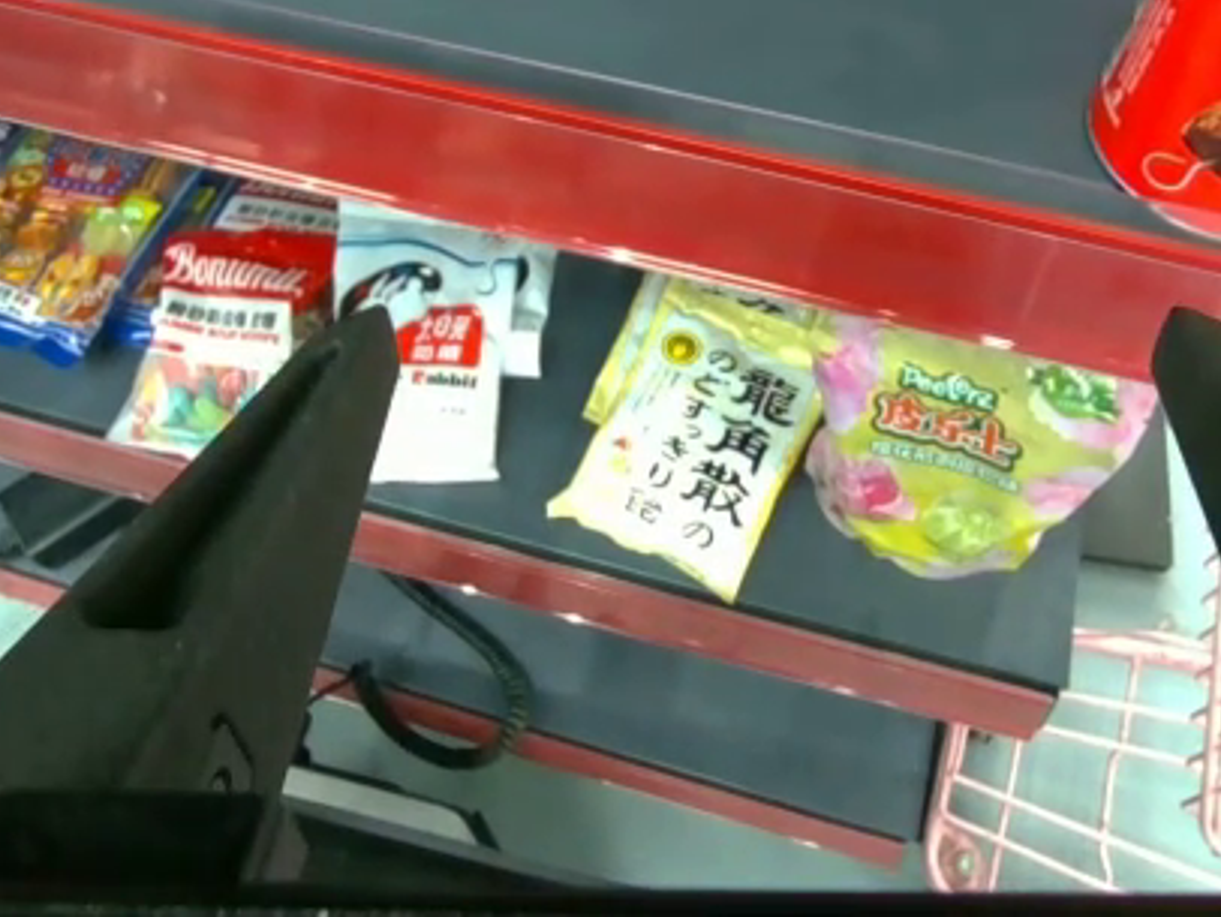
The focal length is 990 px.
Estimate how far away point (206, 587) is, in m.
0.080
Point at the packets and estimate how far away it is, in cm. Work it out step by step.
Location: (729, 422)
Endpoints: (598, 379), (796, 467)
Span in the image = sqrt((796 - 598)^2 + (467 - 379)^2) = 217 px
Actual span ≈ 14.4 cm
Depth = focal length * actual span / span in the image = 990 * 14.4 / 217 = 65.7 cm
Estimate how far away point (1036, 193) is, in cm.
23.9
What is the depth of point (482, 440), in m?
0.640
